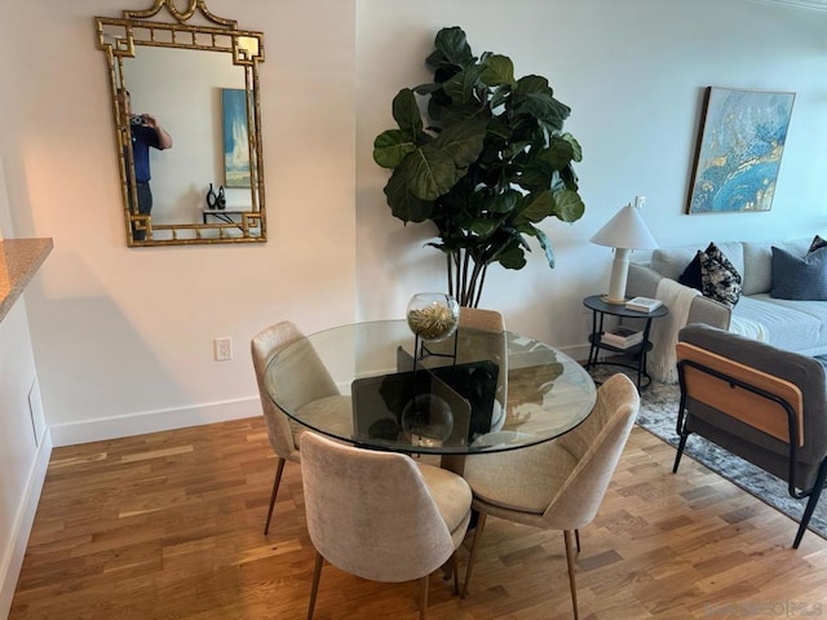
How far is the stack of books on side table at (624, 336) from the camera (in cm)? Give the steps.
Endpoints: (603, 333), (640, 343)
Physical span ≈ 26.8 cm
Span in pixels = √((640 - 603)² + (343 - 333)²) = 38 px
Focal length ≈ 540 px
Distance = focal length · physical span / span in pixels = 540 · 26.8 / 38 = 380.8 cm
